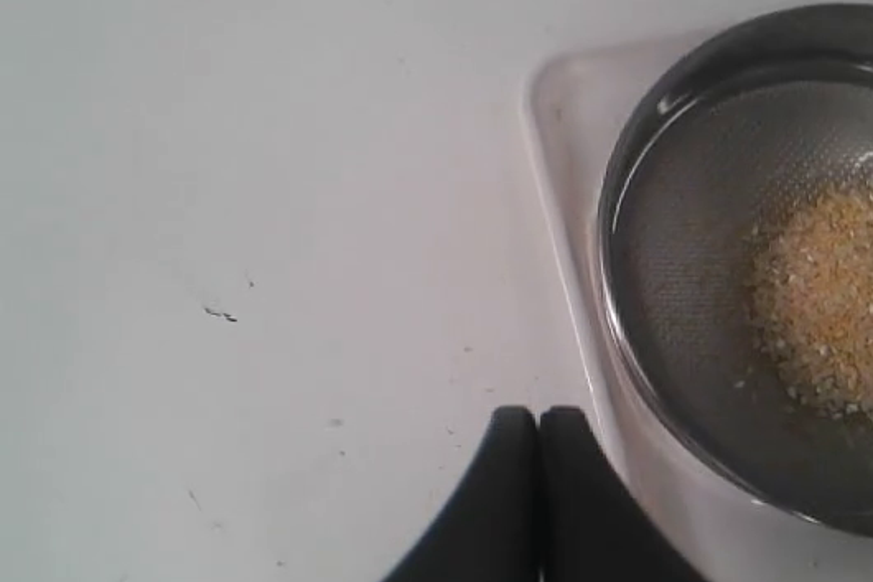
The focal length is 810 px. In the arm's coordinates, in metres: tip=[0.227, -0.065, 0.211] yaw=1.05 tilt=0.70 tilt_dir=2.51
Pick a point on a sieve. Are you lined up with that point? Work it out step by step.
Sieve: at (802, 101)
Going straight down, the gripper lands at: (477, 505)
Gap right in the image ≈ 0.141 m
Gap up in the image ≈ 0.176 m
Image right, in the arm's axes = (cos(yaw), sin(yaw)) = (cos(1.05), sin(1.05)) = (0.498, 0.867)
Image up, in the arm's axes = (-sin(yaw), cos(yaw)) = (-0.867, 0.498)
Move = gap right × image right + gap up × image up = 0.141 × (0.498, 0.867) + 0.176 × (-0.867, 0.498) = (-0.082, 0.210) m
New position = tip + move = (0.227, -0.065) + (-0.082, 0.210) = (0.145, 0.145) m
Length of the move = √((-0.082)² + 0.210²) = 0.225 m
Lined up (within 0.02 m)? 0.225 ≥ 0.02, so no
